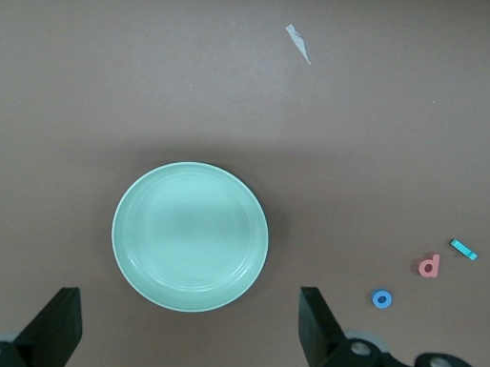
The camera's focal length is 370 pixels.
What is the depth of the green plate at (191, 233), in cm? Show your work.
True size ~ 19.7 cm
Opposite edges: (112, 236), (267, 236)
Size in the image = 267 - 112 = 155 px
Distance from the camera = focal length * true size / size in the image = 370 * 19.7 / 155 = 47.0 cm
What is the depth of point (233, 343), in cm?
51.0
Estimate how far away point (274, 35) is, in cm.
45.3
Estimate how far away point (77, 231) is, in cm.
49.6
